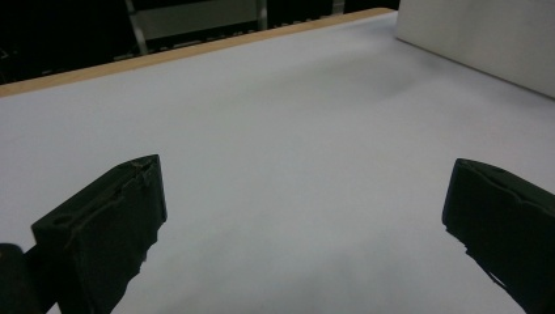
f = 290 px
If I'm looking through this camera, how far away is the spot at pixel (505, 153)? That's 24.8 cm.
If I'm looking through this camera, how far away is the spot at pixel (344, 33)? That's 49.0 cm.
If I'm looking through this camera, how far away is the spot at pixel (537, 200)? That's 6.5 cm.
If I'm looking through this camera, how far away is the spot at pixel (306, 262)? That's 17.2 cm.
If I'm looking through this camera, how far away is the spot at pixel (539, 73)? That's 31.5 cm.
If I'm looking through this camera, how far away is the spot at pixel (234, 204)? That's 20.6 cm.
